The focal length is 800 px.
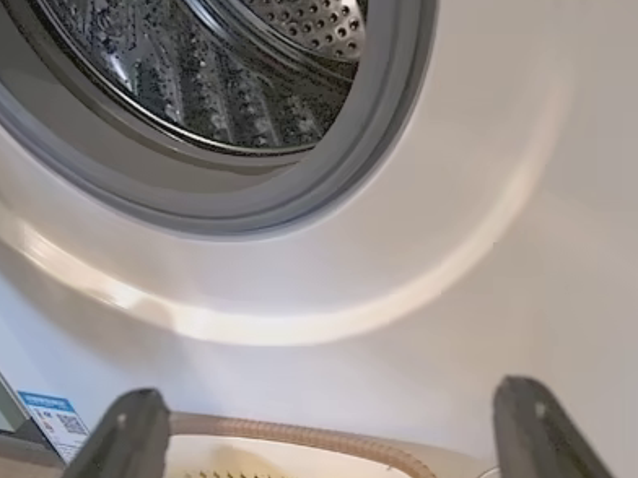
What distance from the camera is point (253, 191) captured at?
0.460 metres

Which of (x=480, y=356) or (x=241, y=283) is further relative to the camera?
(x=241, y=283)

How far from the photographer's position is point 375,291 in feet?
1.518

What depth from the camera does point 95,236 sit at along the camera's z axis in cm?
53.8

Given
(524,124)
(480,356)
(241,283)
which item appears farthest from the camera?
(241,283)

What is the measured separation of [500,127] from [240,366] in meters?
0.259

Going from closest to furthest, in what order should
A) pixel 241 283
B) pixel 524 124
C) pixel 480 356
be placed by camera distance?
1. pixel 524 124
2. pixel 480 356
3. pixel 241 283

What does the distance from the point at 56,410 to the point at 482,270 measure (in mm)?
447

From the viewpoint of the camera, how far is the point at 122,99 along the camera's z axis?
1.782 ft

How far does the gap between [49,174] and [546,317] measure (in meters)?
0.328

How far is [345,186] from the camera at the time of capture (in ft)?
1.418

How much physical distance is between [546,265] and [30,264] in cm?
36.1

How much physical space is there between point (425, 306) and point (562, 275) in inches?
3.17

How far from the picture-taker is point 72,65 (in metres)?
0.532

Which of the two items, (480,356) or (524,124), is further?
(480,356)

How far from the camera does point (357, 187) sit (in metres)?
0.429

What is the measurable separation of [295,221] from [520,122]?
15.3 cm

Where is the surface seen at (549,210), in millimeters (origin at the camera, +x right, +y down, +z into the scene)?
(106, -12, 364)

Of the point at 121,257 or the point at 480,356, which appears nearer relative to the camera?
the point at 480,356

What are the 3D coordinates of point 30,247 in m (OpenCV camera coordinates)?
(-0.204, 0.008, 0.555)

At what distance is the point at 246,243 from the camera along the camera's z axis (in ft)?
1.596

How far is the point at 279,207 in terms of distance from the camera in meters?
0.457

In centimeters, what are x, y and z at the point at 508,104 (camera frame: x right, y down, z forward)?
(8.5, -6.0, 35.9)
